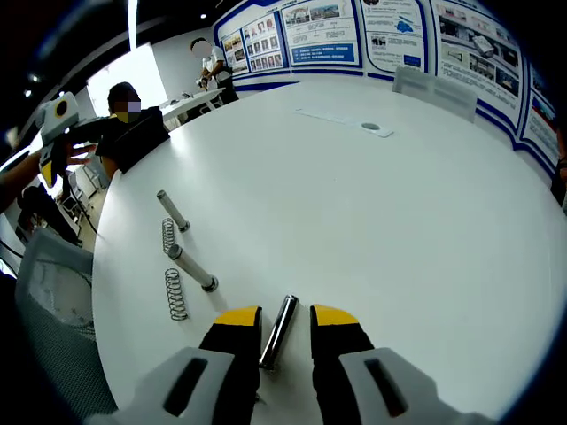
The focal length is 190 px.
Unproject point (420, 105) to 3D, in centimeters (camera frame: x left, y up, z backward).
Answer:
(-51.2, 43.5, -47.9)

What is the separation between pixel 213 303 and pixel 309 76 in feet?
9.487

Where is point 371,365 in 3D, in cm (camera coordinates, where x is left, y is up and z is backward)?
(-3.1, -5.3, -4.7)

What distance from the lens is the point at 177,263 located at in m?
0.113

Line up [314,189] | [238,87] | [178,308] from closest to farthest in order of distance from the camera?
[178,308], [314,189], [238,87]

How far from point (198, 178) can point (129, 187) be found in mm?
261

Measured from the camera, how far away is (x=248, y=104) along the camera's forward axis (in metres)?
0.622

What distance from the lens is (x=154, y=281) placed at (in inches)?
6.33

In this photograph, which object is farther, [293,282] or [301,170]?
[301,170]

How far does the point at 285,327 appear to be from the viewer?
0.115m

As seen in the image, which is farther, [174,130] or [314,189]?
[174,130]

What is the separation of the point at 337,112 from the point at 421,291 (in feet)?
1.463

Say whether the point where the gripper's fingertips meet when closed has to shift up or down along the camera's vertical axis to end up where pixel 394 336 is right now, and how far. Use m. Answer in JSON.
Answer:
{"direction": "down", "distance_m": 0.025}

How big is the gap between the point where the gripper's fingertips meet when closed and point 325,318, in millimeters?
42

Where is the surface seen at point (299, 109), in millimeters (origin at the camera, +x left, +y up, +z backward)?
(-34, 306, -456)

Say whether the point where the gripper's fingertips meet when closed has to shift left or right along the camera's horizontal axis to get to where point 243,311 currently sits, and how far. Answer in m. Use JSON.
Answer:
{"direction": "left", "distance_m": 0.029}

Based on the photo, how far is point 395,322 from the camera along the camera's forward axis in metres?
0.107

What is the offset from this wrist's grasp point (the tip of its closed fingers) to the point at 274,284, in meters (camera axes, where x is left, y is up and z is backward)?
(0.014, 0.008, -0.021)

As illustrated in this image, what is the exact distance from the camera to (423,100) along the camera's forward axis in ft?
1.798

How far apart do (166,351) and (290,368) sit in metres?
0.112

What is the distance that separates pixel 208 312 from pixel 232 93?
272.0 cm

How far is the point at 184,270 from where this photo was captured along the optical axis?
12.2 cm

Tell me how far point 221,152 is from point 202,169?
5.8 cm

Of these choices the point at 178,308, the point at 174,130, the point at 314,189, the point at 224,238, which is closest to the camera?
the point at 178,308

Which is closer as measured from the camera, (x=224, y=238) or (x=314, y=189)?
(x=224, y=238)

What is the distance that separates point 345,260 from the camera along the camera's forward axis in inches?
5.95

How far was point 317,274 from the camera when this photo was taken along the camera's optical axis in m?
0.148
